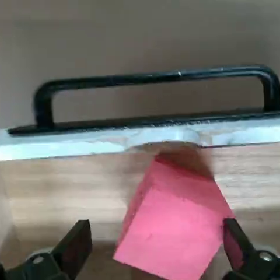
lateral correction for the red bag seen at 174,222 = Right.
